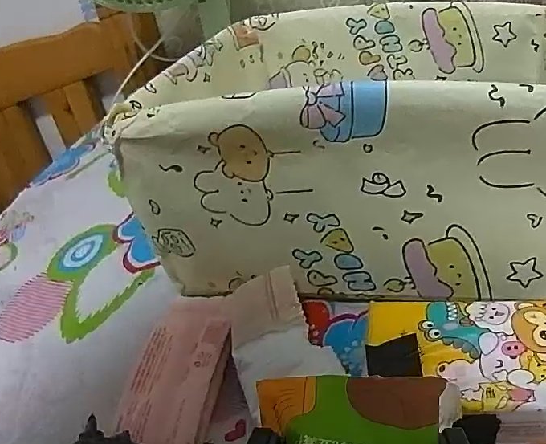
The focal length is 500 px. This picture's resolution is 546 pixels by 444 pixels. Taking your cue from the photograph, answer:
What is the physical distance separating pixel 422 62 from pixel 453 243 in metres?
0.147

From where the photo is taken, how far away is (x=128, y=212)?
34.1cm

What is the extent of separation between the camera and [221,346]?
0.197m

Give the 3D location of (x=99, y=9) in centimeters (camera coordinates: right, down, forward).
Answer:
(-26.0, -31.8, 65.0)

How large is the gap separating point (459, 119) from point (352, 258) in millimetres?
72

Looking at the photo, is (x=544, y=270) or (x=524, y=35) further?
(x=524, y=35)

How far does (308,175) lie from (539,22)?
18.0 cm

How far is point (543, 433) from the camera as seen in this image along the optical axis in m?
0.124

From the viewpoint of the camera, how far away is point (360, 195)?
17.5 centimetres

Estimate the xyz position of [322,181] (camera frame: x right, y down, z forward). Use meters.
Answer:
(0.017, -0.015, 0.176)

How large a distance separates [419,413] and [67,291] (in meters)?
0.239

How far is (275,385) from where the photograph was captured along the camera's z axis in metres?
0.121

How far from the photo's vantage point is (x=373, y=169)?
167mm

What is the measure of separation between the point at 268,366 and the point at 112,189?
0.257 m

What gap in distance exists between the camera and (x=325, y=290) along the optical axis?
0.207m

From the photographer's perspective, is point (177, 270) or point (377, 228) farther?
point (177, 270)

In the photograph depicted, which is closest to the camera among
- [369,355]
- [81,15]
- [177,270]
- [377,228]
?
[369,355]

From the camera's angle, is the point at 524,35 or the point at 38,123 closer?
the point at 524,35

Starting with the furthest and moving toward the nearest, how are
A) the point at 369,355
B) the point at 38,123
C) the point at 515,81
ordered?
1. the point at 38,123
2. the point at 515,81
3. the point at 369,355

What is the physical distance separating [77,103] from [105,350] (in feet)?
2.117

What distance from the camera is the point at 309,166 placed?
0.570 feet

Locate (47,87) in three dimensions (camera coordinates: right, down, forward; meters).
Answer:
(-0.382, -0.239, 0.756)

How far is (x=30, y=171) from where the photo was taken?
2.889ft
